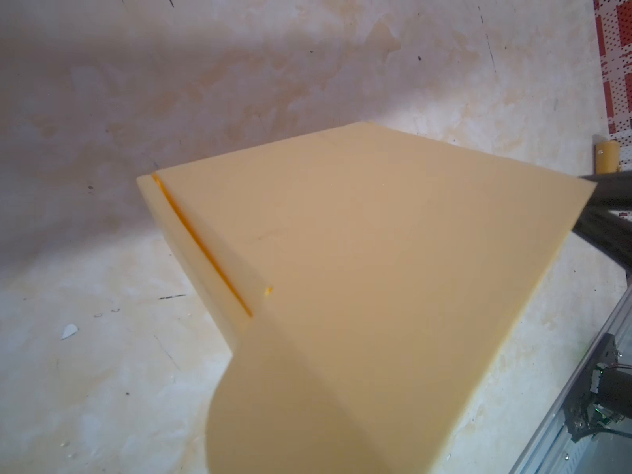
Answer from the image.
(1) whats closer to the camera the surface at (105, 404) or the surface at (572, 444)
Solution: the surface at (105, 404)
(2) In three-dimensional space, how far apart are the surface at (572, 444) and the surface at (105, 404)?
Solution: ~636 millimetres
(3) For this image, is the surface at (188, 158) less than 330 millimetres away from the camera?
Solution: yes
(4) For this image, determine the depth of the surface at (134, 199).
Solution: ~167 millimetres
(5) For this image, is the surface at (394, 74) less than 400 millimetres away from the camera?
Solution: yes
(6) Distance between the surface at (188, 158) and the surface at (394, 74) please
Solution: ~192 millimetres
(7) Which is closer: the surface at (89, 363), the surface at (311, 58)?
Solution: the surface at (89, 363)
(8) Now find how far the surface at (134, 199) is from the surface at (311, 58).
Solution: ~156 millimetres
